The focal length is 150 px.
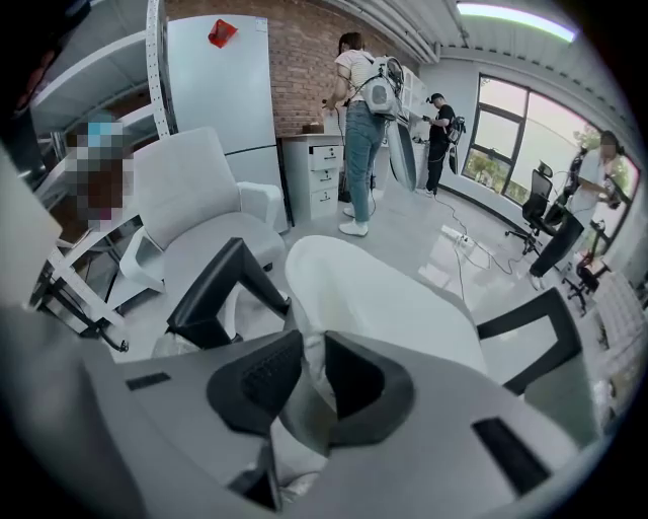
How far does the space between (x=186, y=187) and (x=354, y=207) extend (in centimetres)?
105.9

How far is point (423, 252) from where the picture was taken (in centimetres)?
103.2

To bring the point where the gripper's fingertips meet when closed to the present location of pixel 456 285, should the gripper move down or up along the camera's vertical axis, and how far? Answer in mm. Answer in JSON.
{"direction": "down", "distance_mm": 124}

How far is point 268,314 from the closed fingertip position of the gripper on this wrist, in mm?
749

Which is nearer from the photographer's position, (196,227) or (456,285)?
(196,227)

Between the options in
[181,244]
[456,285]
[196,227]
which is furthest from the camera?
[456,285]

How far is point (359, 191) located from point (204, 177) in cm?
94.6

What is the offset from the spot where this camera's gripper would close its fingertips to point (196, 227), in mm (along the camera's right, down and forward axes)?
(-587, -208, 535)

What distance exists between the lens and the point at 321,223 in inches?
53.32

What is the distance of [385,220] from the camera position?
1383mm

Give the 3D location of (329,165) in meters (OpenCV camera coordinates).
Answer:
(0.108, -0.732, 1.090)

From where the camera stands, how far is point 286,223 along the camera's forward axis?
1.174 metres

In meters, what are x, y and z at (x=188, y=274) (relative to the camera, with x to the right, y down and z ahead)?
(-0.448, 0.055, 0.445)

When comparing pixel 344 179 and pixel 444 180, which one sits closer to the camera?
pixel 344 179

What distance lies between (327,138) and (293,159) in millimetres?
359

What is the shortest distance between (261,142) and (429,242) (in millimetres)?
1441

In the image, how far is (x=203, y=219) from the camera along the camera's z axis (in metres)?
0.659

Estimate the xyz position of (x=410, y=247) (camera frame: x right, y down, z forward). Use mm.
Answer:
(739, -85, 1077)

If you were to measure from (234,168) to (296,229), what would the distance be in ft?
2.246

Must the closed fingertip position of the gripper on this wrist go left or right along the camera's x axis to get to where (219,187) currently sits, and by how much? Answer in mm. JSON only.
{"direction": "left", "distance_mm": 459}

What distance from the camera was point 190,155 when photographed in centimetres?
48.5

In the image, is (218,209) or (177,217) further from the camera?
(218,209)

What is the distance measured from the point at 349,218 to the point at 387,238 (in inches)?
16.62

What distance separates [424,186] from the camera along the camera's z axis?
2.083m

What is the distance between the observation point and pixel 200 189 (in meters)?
0.579

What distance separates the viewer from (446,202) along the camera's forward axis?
182.8 cm

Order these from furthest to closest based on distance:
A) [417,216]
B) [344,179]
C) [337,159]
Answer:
[344,179]
[417,216]
[337,159]
